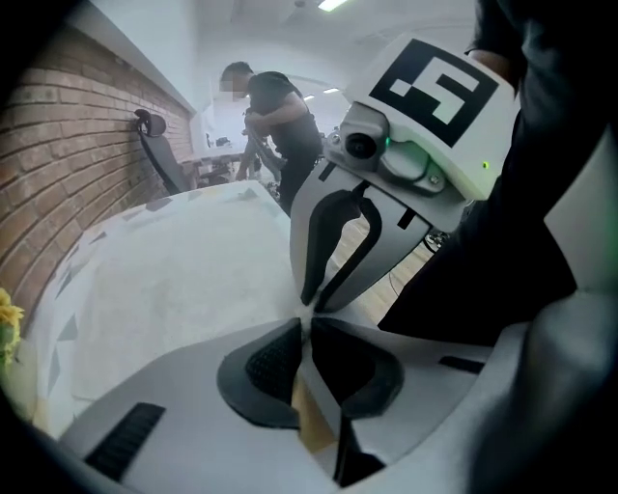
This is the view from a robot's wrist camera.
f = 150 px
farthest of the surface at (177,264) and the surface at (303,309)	The surface at (177,264).
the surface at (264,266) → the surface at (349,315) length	9.8 centimeters.
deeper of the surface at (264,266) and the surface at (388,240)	The surface at (264,266).
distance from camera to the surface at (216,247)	17.0 centimeters.
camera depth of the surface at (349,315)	11.1 centimeters.
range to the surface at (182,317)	9.9 centimeters.
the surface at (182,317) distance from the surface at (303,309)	10.9 centimeters.
